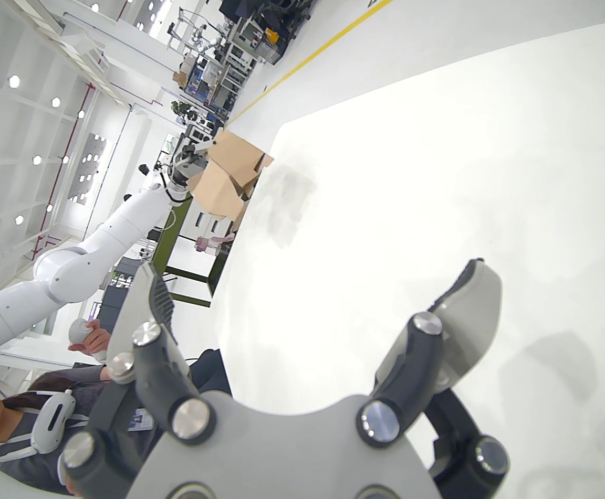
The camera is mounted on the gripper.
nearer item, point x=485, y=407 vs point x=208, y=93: Point x=485, y=407
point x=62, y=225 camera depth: 531.0 centimetres
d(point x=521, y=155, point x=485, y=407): 19.4 centimetres
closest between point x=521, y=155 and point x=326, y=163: Point x=521, y=155
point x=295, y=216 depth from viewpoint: 49.0 centimetres
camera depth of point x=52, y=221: 526.8 centimetres
